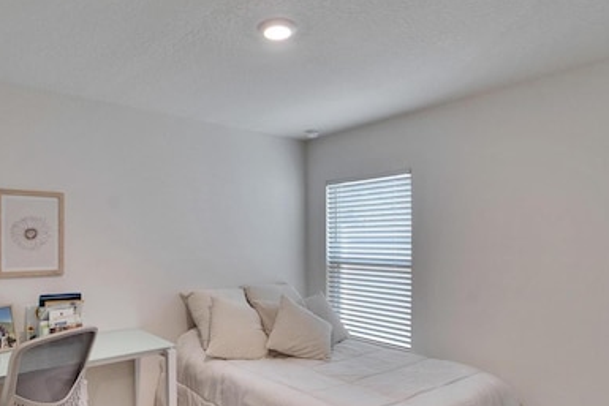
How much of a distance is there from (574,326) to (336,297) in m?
1.86

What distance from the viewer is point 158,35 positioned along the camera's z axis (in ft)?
6.78

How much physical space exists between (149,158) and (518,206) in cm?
255

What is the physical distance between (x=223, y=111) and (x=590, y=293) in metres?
2.62

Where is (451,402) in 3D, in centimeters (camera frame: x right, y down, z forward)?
(73, 101, 214)

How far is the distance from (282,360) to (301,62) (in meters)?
1.85

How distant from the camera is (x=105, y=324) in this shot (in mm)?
2805

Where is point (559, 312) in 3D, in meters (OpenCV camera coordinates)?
(1.48, 0.66, 2.61)

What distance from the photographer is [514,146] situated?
287 centimetres

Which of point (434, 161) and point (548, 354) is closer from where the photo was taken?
point (548, 354)

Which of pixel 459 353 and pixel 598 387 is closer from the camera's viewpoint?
pixel 598 387

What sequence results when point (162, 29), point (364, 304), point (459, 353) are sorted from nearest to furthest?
point (162, 29) < point (459, 353) < point (364, 304)

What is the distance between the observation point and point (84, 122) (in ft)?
9.36

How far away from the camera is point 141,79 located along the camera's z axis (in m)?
2.59

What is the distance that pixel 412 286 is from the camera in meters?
3.31

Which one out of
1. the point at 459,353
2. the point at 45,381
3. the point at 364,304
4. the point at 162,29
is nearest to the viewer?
the point at 45,381

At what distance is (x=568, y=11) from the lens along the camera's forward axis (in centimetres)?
204

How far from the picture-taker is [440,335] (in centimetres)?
309

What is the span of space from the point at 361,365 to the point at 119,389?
172cm

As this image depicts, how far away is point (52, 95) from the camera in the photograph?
8.96 ft

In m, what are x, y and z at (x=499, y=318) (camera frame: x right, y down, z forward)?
(1.24, 0.76, 2.84)

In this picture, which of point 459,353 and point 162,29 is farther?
point 459,353

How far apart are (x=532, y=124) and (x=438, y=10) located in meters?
1.22
